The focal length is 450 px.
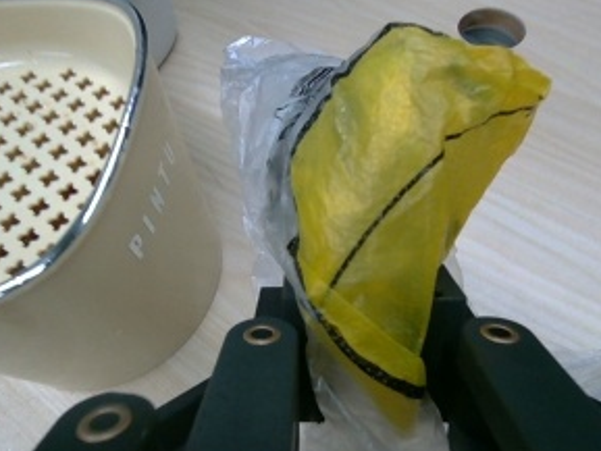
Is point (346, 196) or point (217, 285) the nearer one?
point (346, 196)

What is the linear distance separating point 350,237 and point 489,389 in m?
0.031

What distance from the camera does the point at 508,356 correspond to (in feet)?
0.220

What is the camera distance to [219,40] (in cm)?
36.4

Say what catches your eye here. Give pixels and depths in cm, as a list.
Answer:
- yellow wrapper (394, 171): 7.2 cm

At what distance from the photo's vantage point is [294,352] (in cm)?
7.0

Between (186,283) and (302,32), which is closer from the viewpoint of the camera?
(186,283)

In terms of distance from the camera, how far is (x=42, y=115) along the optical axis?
0.629 ft

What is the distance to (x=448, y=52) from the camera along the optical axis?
0.073m

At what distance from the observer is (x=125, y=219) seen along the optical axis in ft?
0.502

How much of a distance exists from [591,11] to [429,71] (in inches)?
14.48

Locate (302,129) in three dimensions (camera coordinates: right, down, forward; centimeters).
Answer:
(0.0, -1.8, 8.6)

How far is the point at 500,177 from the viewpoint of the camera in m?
0.275

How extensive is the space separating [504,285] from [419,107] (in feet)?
0.655

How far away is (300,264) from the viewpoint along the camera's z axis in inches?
3.20

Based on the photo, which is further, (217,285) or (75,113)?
(217,285)

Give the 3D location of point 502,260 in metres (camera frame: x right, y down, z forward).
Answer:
(0.112, 0.020, 0.248)

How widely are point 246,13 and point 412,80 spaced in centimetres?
34.8
